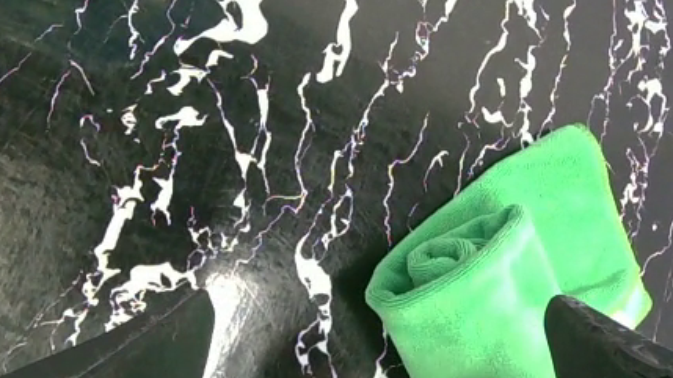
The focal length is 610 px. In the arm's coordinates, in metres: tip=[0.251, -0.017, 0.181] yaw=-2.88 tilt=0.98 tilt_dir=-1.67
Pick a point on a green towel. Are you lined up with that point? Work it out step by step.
Green towel: at (458, 294)
Spot straight below the gripper: (217, 271)
Offset right in the image: about 0.099 m
Offset up in the image: about -0.009 m
Image right, in the arm's axes = (cos(yaw), sin(yaw)) = (cos(-2.88), sin(-2.88)) = (-0.966, -0.259)
Image up, in the arm's axes = (-sin(yaw), cos(yaw)) = (0.259, -0.966)
Move = offset right * image right + offset up * image up = 0.099 * (-0.966, -0.259) + (-0.009) * (0.259, -0.966) = (-0.098, -0.017) m
Target = tip + move = (0.251, -0.017) + (-0.098, -0.017) = (0.153, -0.034) m
Distance to move = sqrt((-0.098)^2 + (-0.017)^2) = 0.099 m
Lined up (within 0.02 m)? 0.099 >= 0.02, so no
